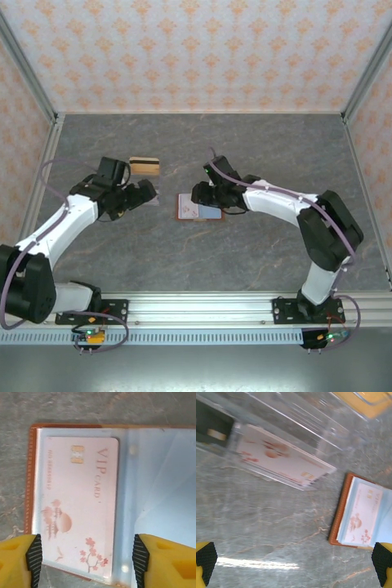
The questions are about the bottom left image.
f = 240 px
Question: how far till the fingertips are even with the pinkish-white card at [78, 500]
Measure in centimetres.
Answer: 6 cm from the fingertips.

